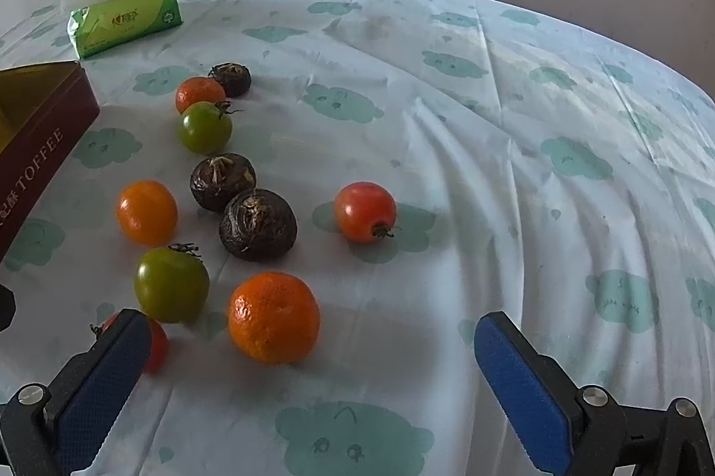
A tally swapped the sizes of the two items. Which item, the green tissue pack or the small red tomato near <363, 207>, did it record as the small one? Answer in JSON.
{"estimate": "the green tissue pack"}
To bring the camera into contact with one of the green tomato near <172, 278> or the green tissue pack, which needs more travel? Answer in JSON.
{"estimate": "the green tissue pack"}
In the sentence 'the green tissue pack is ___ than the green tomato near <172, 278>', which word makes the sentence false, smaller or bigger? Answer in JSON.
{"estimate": "smaller"}
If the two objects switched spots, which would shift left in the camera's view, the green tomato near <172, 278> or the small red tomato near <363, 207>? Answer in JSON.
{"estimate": "the small red tomato"}
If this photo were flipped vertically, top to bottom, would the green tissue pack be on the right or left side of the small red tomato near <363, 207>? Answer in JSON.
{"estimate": "left"}
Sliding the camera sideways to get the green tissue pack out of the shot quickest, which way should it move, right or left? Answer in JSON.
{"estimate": "right"}
